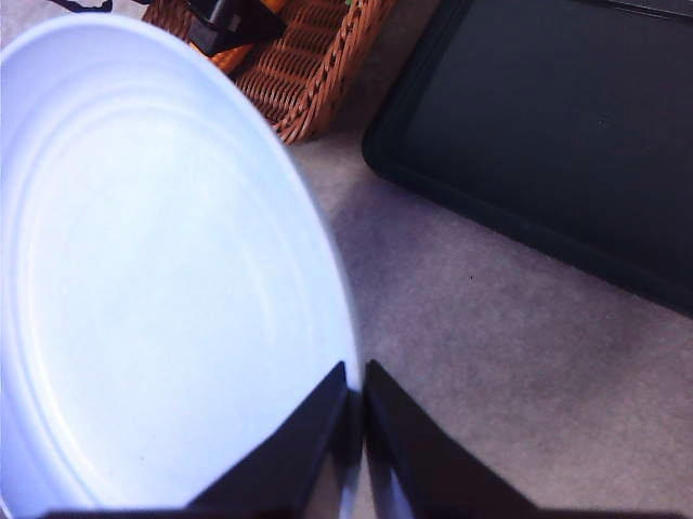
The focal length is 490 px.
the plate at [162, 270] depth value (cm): 17.7
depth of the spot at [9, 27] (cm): 60.0
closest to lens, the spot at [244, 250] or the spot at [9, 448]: spot at [244, 250]
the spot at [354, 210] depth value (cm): 33.2
